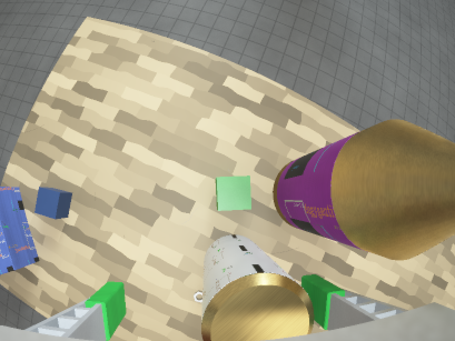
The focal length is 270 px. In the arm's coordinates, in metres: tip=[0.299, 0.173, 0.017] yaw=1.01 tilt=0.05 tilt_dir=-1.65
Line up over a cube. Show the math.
Cube: pixel (233, 192)
Going straight down, the gripper lands at: (211, 261)
Offset right in the image: about 0.018 m
Offset up in the image: about 0.060 m
Image right, in the arm's axes = (cos(yaw), sin(yaw)) = (cos(1.01), sin(1.01)) = (0.532, 0.847)
Image up, in the arm's axes = (-sin(yaw), cos(yaw)) = (-0.847, 0.532)
Move = offset right * image right + offset up * image up = 0.018 * (0.532, 0.847) + 0.060 * (-0.847, 0.532) = (-0.041, 0.047) m
Target = tip + move = (0.299, 0.173) + (-0.041, 0.047) = (0.258, 0.220) m
Length of the move = sqrt((-0.041)^2 + 0.047^2) = 0.062 m
Lined up before moving (within 0.02 m)? 0.062 >= 0.02, so no
